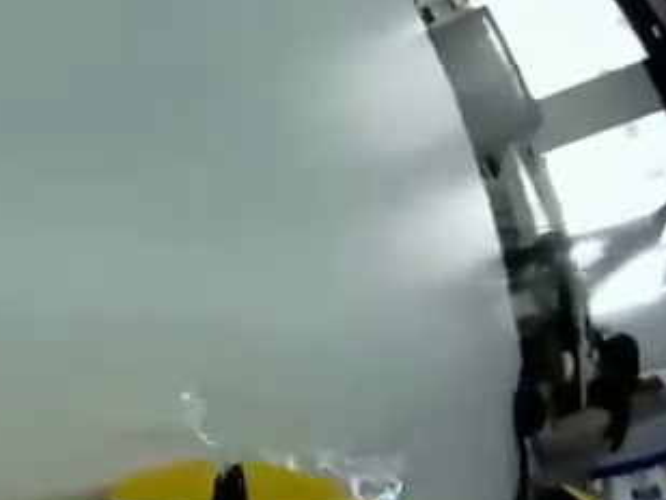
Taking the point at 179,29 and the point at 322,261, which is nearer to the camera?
the point at 179,29

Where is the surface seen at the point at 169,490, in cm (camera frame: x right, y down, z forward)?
(-3.3, 5.3, 8.6)

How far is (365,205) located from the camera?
291 millimetres

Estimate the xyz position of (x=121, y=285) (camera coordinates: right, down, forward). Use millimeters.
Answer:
(-62, 11, 125)

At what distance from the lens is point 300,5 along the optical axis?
31.1 centimetres

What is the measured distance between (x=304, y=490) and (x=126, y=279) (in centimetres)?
8.1

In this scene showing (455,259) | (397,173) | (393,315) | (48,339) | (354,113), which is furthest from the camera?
(455,259)

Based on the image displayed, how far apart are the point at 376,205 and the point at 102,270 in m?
0.21

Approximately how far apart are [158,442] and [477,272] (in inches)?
17.90

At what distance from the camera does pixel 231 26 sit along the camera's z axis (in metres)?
0.22

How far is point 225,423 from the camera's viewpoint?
0.14 m

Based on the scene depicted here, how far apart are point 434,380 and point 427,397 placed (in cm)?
2.0

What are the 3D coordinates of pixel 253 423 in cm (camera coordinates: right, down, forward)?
(-2.7, 6.3, 15.6)

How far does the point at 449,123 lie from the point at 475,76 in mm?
863

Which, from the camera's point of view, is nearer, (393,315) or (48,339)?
(48,339)

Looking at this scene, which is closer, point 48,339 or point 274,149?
point 48,339

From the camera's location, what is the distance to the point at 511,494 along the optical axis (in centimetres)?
48.7

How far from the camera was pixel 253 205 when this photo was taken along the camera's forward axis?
0.626ft

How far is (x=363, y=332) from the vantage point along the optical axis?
0.24 meters

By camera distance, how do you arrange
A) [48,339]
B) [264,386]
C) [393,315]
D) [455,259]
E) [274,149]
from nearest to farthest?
1. [48,339]
2. [264,386]
3. [274,149]
4. [393,315]
5. [455,259]

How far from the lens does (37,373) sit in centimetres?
9.5

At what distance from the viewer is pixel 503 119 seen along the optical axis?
1413mm

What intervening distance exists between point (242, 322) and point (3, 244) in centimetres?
9.2
